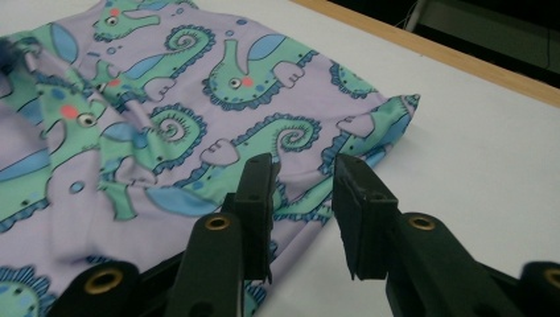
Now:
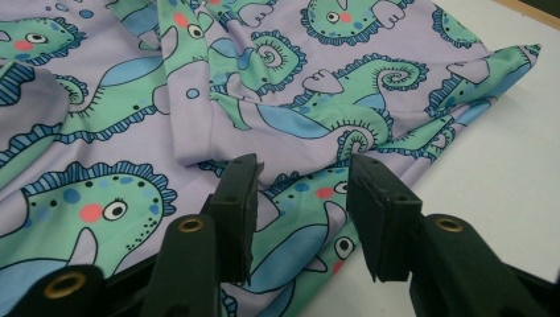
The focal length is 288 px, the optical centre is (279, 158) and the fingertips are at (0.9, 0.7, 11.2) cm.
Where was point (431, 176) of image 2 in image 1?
[322, 240]
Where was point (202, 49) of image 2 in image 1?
[94, 137]
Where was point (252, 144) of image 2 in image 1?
[133, 235]
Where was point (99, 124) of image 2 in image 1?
out of view
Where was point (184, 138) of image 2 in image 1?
[62, 237]
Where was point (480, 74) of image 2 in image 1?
[366, 128]
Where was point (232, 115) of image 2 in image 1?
[119, 203]
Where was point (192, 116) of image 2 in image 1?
[72, 213]
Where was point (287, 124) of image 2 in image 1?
[177, 204]
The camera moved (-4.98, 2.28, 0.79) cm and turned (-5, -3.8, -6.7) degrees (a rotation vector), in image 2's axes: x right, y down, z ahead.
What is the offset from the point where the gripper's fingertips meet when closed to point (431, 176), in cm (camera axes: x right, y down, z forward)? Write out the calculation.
Same point in image 1: (322, 240)
Lens distortion: small
Corrected for the turn = (322, 240) rotated by (5, 3.8, 6.7) degrees = (332, 220)
Shift in x = 332 - 431 = -99 px
Pixels from centre = 332 - 279 = 53 px
Depth = (focal length * move right - pixels from centre * move ahead) / shift = (288 * (-4.98) - 53 * 0.79) / (-99) = (-1434.24 - 41.87) / (-99) = -1476.11 / (-99) = 14.9 cm
Right of the camera = (x - centre x) * depth / focal length = (431 - 279) * 14.9 / 288 = 7.9 cm
Down from the camera = (y - centre y) * depth / focal length = (176 - 158) * 14.9 / 288 = 0.9 cm
Offset = (right, down, depth) - fingertips = (7.9, 0.9, 14.9) - (0.9, 0.7, 11.2) = (7.0, 0.2, 3.7) cm
Between the fingers? no
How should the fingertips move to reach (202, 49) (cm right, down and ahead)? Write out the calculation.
Same point in image 1: (94, 137)
Lens distortion: small
Corrected for the turn = (94, 137) rotated by (5, 3.8, 6.7) degrees = (123, 93)
Shift in x = 123 - 202 = -79 px
Pixels from centre = 123 - 279 = -156 px
Depth = (focal length * move right - pixels from centre * move ahead) / shift = (288 * (-4.98) - (-156) * 0.79) / (-79) = (-1434.24 - (-123.24)) / (-79) = -1311 / (-79) = 16.6 cm
Right of the camera = (x - centre x) * depth / focal length = (202 - 279) * 16.6 / 288 = -4.4 cm
Down from the camera = (y - centre y) * depth / focal length = (49 - 158) * 16.6 / 288 = -6.3 cm
Offset = (right, down, depth) - fingertips = (-4.4, -6.3, 16.6) - (0.9, 0.7, 11.2) = (-5.3, -7.0, 5.4) cm
Between the fingers? no
